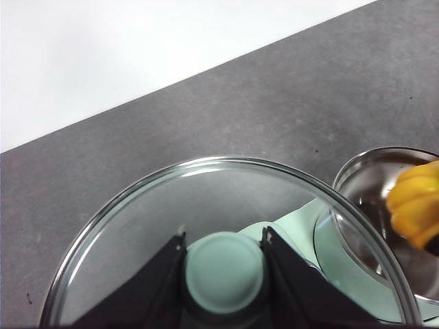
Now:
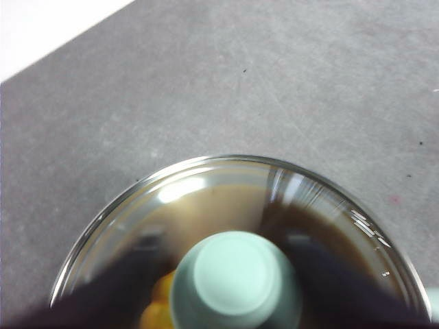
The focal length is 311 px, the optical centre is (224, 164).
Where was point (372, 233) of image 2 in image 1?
moved
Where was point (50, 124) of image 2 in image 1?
[262, 97]
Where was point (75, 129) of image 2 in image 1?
[278, 105]
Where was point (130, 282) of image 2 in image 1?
on the gripper
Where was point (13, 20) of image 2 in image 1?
[256, 21]
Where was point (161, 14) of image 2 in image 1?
[350, 35]
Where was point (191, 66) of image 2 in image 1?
[368, 83]
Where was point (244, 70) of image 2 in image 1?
[410, 97]
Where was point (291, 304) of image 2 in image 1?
moved
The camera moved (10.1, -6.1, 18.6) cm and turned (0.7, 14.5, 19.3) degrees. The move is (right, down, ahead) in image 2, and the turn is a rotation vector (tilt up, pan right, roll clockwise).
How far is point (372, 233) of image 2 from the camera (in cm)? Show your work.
In image 1: it moved, so can't triangulate
Depth ≈ 15.4 cm
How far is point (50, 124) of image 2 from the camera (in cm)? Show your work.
In image 1: (262, 97)
Lens distortion: small
Without the rotation = (262, 97) rotated by (-0.7, -14.5, -19.3) degrees = (160, 105)
Disparity in x = 160 - 50 = 110 px
Pixels from centre = 160 - 224 = -64 px
Depth = (focal length × move right - pixels from centre × move ahead) / disparity = (311 × 10.1 - (-64) × 18.6) / 110 = (3141.1 - (-1190.4)) / 110 = 4331.5 / 110 = 39.4 cm
